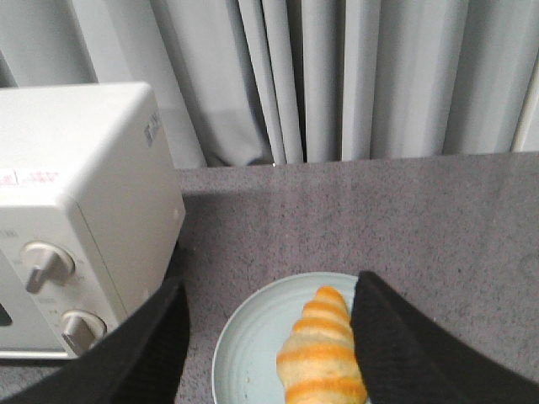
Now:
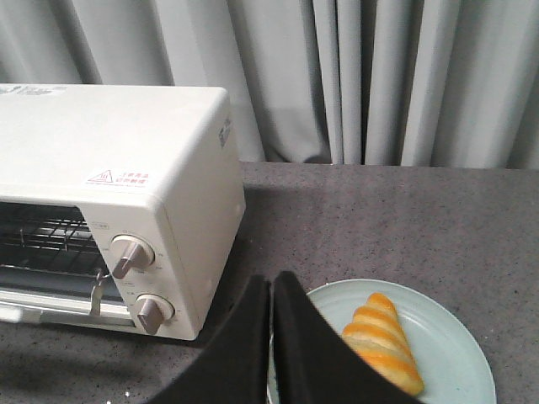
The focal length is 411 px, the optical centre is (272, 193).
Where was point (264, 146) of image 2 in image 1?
[204, 153]
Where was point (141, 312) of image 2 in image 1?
[67, 332]
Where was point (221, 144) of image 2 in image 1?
[147, 141]
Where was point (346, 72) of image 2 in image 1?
[279, 70]
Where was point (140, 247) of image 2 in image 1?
[55, 254]
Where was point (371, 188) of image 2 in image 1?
[314, 185]
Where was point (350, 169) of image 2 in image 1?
[293, 168]
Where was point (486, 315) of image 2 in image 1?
[433, 296]
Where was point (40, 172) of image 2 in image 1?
out of view
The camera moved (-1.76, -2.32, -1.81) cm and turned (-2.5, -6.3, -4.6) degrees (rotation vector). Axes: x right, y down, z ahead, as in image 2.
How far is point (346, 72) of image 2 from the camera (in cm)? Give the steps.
In image 1: (279, 70)
Lens distortion: small
Without the rotation = (279, 70) rotated by (2.5, 6.3, 4.6) degrees = (336, 52)
Parallax in y = 52 - 72 = -20 px
Pixels from centre = 52 - 193 = -141 px
Depth = (focal length * move down - pixels from centre * move ahead) / parallax = (411 * (-2.32) - (-141) * (-1.81)) / (-20) = (-953.52 - 255.21) / (-20) = -1208.73 / (-20) = 60.4 cm
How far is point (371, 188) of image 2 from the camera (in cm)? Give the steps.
In image 1: (314, 185)
Lens distortion: small
Without the rotation = (314, 185) rotated by (2.5, 6.3, 4.6) degrees = (362, 172)
Parallax in y = 172 - 188 = -16 px
Pixels from centre = 172 - 193 = -21 px
Depth = (focal length * move down - pixels from centre * move ahead) / parallax = (411 * (-2.32) - (-21) * (-1.81)) / (-16) = (-953.52 - 38.01) / (-16) = -991.53 / (-16) = 62.0 cm
